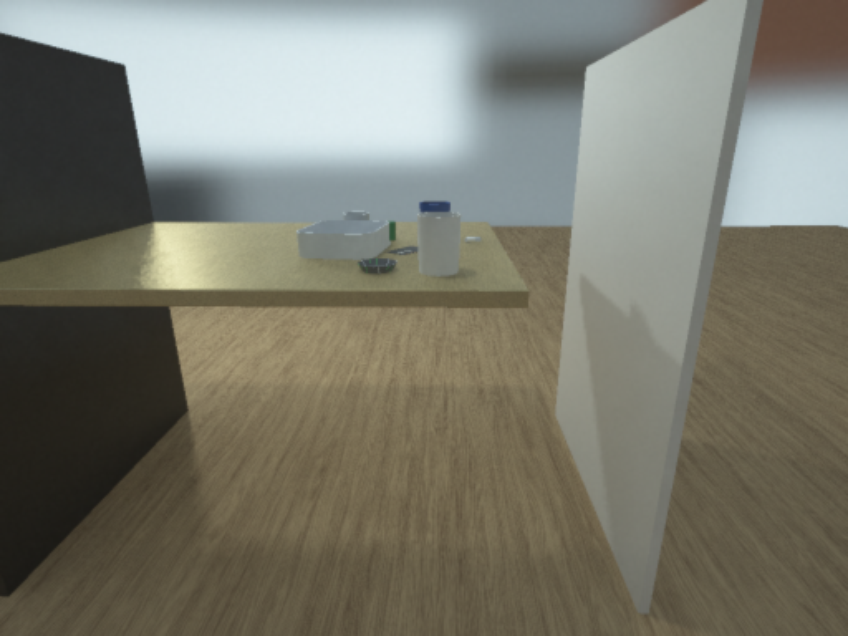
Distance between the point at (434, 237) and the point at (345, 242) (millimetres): 227 mm
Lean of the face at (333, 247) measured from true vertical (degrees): 0 deg
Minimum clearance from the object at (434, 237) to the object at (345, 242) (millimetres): 115 mm
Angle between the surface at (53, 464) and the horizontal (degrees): 90 deg
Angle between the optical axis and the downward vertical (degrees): 71 deg
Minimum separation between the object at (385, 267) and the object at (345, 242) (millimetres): 63 mm
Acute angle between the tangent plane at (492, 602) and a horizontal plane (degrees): 0 deg
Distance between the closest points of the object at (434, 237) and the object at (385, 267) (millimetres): 40 mm
